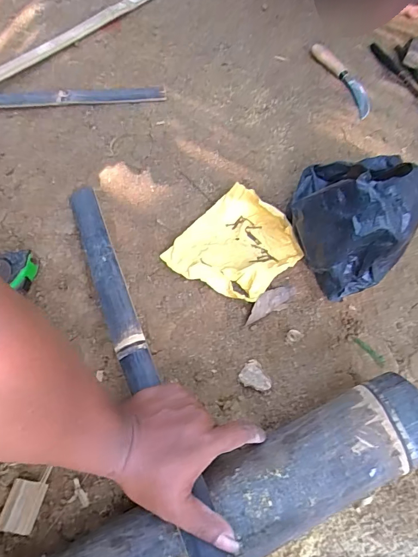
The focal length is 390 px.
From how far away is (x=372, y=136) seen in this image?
2.188ft

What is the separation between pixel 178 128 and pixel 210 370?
1.405 ft

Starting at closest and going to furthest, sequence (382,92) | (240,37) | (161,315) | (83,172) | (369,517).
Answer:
(369,517)
(161,315)
(83,172)
(382,92)
(240,37)

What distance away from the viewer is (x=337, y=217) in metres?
0.458

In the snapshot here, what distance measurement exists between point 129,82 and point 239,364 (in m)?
0.603

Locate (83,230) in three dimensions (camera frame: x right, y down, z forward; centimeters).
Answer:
(-18.6, -7.1, 57.0)

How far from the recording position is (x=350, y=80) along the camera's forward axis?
72.8 centimetres

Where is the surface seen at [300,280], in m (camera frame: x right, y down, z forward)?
(0.132, 0.004, 0.556)

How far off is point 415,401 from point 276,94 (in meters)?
0.593

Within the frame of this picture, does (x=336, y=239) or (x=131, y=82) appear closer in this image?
(x=336, y=239)

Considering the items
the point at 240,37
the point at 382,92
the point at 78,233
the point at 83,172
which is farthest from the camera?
the point at 240,37

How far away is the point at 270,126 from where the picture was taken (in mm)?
684

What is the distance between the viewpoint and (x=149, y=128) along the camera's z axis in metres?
0.671

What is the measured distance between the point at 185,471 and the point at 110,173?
0.472m

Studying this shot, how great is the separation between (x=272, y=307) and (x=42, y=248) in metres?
0.347

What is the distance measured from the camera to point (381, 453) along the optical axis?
360 mm

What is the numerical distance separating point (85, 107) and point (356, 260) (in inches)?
21.38

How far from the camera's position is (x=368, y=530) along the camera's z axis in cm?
41.0

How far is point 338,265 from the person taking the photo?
19.18 inches

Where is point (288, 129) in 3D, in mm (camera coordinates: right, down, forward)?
(142, -265, 686)

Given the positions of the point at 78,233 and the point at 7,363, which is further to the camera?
the point at 78,233

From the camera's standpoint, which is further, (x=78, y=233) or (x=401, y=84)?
(x=401, y=84)

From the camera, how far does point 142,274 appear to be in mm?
551
